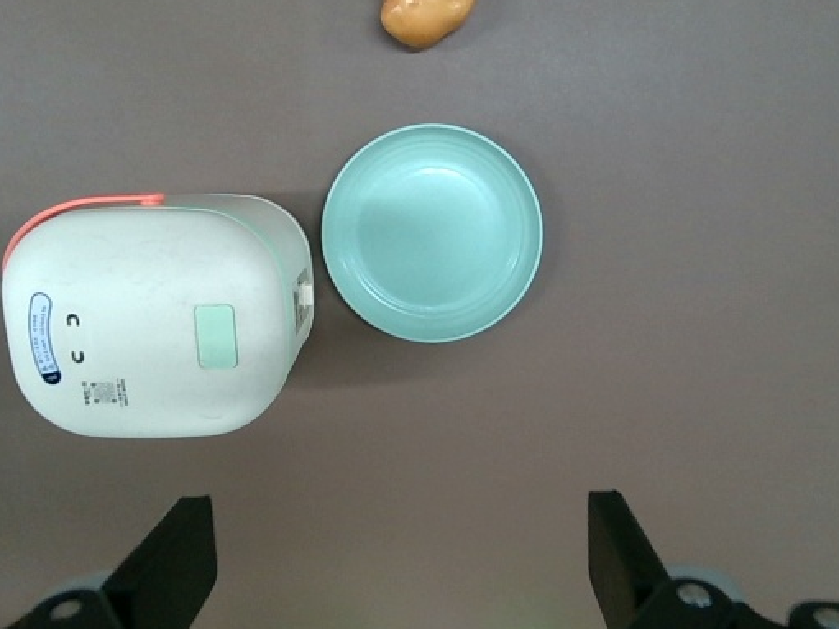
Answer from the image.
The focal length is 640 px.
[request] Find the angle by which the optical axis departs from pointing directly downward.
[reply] roughly 16°
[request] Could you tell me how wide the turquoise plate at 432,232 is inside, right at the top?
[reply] roughly 18 centimetres
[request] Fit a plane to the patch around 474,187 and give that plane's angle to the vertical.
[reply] roughly 83°
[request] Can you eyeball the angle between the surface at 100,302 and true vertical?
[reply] roughly 88°
